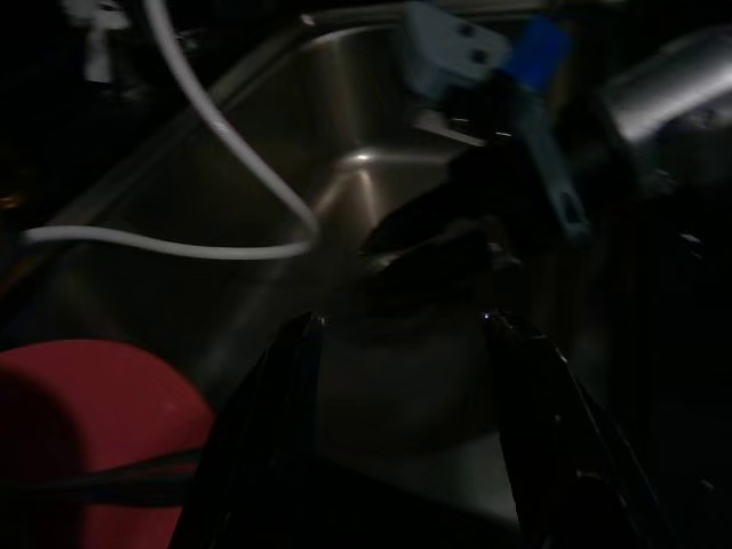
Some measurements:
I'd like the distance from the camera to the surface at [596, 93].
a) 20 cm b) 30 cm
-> a
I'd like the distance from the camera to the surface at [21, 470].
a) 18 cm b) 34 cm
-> a
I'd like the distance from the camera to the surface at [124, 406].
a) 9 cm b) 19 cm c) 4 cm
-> b
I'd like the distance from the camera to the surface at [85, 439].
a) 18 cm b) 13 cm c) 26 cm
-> a
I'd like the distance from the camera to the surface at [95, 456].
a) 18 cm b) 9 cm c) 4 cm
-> a
